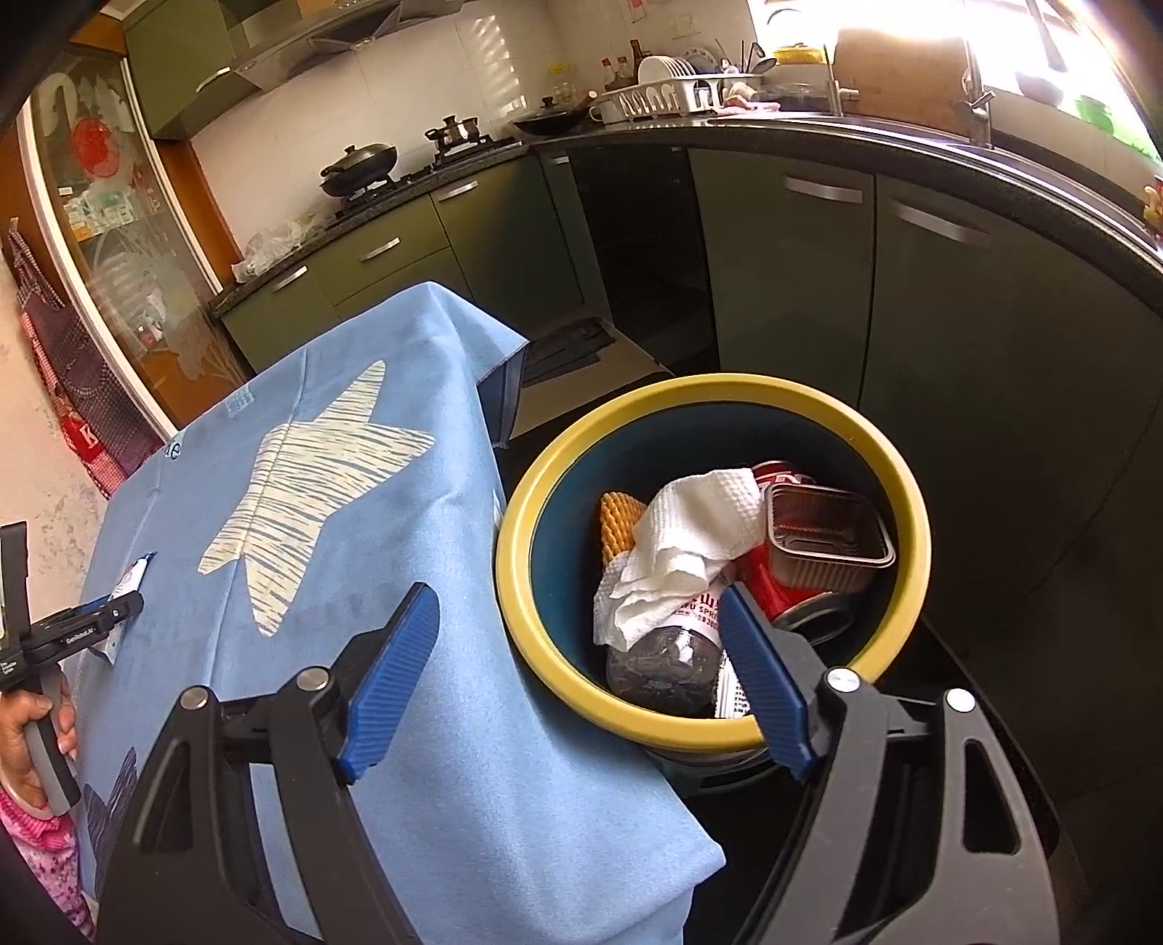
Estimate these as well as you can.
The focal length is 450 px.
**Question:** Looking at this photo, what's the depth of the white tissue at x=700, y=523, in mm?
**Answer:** Approx. 254 millimetres

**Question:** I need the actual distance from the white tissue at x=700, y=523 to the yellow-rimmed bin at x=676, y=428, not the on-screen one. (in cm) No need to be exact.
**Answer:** Approx. 8 centimetres

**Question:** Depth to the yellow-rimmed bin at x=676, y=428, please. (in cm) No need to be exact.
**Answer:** Approx. 30 centimetres

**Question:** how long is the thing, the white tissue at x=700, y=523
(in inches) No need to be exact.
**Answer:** Approx. 5 inches

